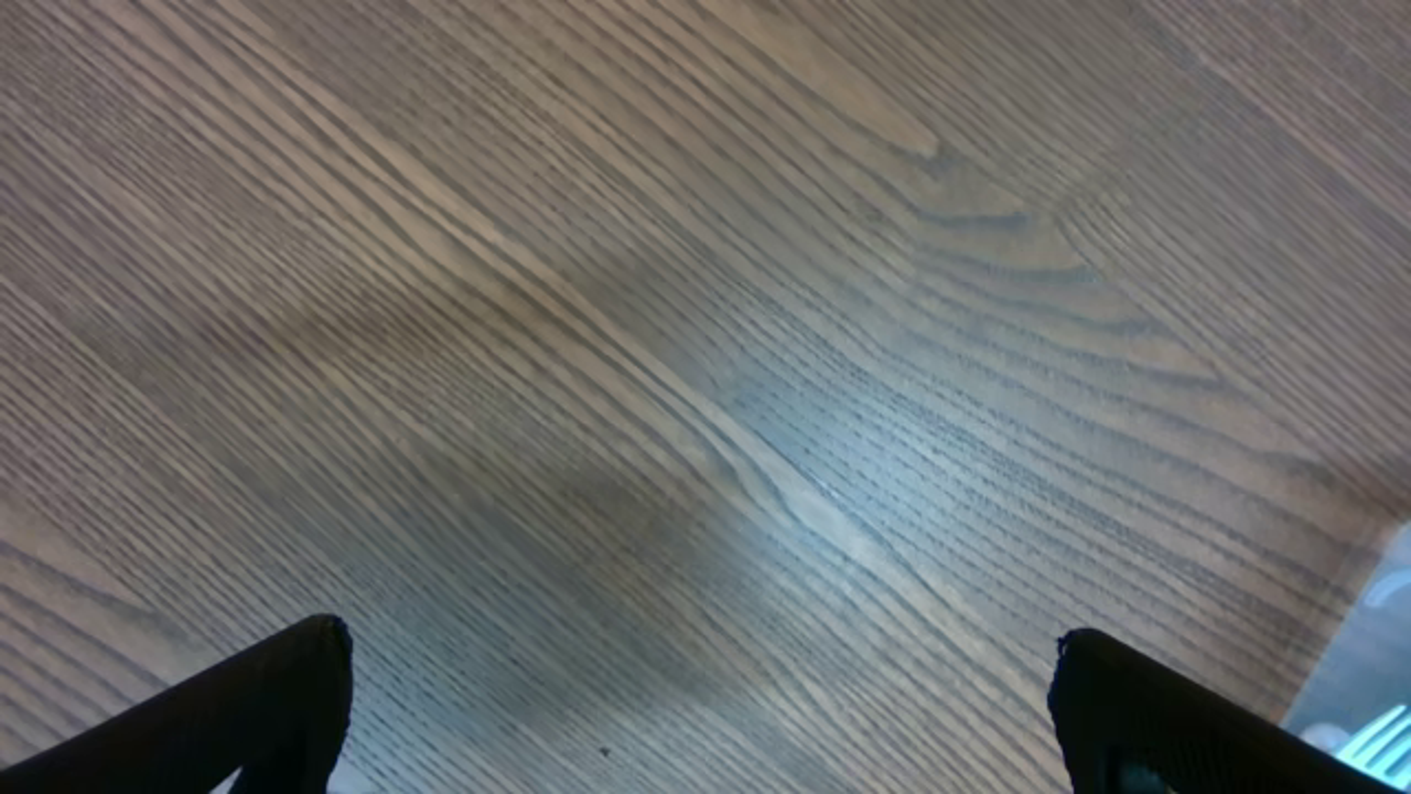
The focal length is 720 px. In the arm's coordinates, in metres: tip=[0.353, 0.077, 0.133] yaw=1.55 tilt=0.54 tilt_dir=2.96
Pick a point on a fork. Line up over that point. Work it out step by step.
Fork: pixel (1374, 750)
Going straight down, the gripper lands at: (662, 533)
Error right in the picture ≈ 0.252 m
Error up in the picture ≈ -0.077 m
Picture right, in the arm's axes = (cos(yaw), sin(yaw)) = (cos(1.55), sin(1.55)) = (0.021, 1.000)
Picture up, in the arm's axes = (-sin(yaw), cos(yaw)) = (-1.000, 0.021)
Move = error right × picture right + error up × picture up = 0.252 × (0.021, 1.000) + (-0.077) × (-1.000, 0.021) = (0.082, 0.250) m
New position = tip + move = (0.353, 0.077) + (0.082, 0.250) = (0.435, 0.327) m
Distance to move = √(0.082² + 0.250²) = 0.263 m
Already lined up (within 0.02 m)? 0.263 ≥ 0.02, so no
